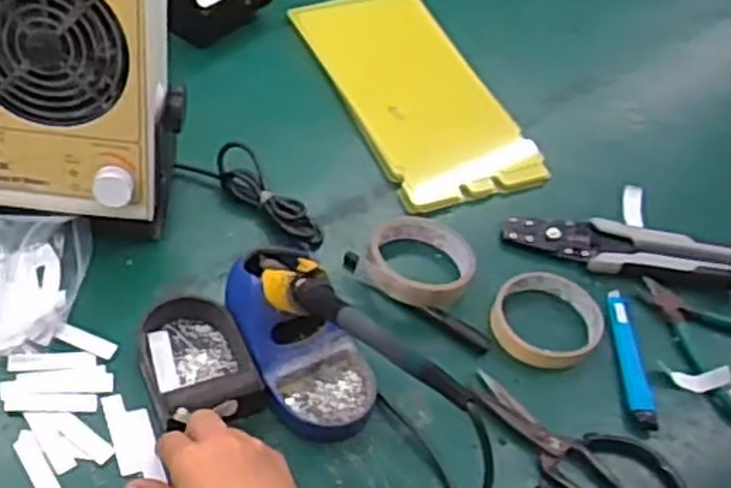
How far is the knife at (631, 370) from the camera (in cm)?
67.3
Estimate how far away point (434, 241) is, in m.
0.68
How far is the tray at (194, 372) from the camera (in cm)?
63.5
